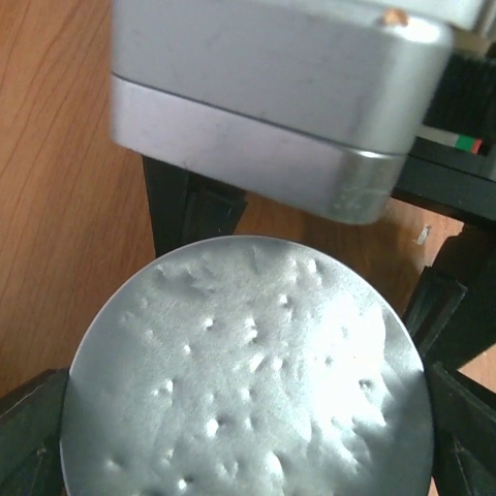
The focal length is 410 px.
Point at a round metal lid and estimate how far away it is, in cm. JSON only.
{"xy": [245, 367], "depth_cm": 9.3}
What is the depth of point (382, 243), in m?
0.175
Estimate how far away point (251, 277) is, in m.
0.102
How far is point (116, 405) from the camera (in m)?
0.089
